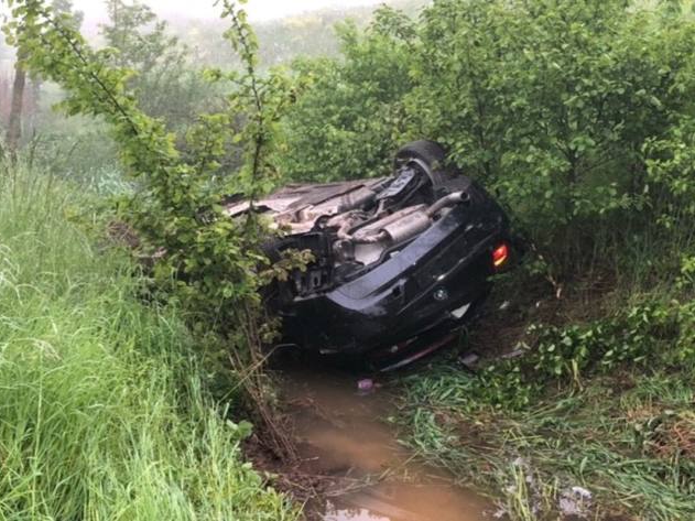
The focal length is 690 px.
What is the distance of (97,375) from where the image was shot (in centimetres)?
285

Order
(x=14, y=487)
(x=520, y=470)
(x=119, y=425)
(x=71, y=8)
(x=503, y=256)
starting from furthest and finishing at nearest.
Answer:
1. (x=71, y=8)
2. (x=503, y=256)
3. (x=520, y=470)
4. (x=119, y=425)
5. (x=14, y=487)

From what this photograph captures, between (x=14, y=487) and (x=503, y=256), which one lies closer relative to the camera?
(x=14, y=487)

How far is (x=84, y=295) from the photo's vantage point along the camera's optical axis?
375cm

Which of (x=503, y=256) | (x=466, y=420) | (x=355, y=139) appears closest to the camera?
(x=466, y=420)

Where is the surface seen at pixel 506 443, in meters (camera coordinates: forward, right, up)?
(4.07, 0.94, -1.08)

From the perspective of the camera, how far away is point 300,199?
242 inches

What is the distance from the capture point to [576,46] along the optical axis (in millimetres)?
4917

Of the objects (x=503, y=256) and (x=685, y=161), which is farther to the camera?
(x=503, y=256)

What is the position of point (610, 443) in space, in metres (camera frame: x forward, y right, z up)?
(3.92, 1.51, -1.05)

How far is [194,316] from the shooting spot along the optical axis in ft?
12.7

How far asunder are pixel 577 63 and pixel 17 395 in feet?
13.4

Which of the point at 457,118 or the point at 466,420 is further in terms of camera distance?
the point at 457,118

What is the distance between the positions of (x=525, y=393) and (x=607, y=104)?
2.16 m

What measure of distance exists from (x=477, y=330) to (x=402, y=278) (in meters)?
1.25

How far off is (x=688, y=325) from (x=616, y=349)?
492mm

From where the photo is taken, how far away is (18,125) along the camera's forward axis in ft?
35.8

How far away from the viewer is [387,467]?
3.96 meters

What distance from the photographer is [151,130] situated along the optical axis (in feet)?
11.4

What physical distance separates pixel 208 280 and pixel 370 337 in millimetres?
1397

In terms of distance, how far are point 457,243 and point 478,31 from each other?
5.64ft

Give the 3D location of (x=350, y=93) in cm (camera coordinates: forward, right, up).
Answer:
(784, 4, 191)

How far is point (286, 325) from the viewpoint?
4.88 metres
